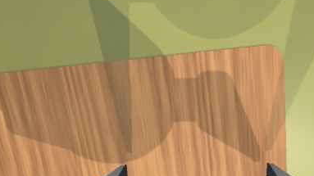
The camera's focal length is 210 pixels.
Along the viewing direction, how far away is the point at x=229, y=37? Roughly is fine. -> around 12cm
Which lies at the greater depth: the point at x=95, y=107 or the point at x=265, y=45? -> the point at x=95, y=107
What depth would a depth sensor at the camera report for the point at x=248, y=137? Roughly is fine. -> around 13cm
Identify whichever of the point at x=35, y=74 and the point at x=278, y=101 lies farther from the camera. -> the point at x=35, y=74
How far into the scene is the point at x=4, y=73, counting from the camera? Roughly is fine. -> around 15cm
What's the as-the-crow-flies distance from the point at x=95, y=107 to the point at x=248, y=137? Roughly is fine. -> around 10cm
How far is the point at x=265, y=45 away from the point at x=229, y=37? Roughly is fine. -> around 2cm
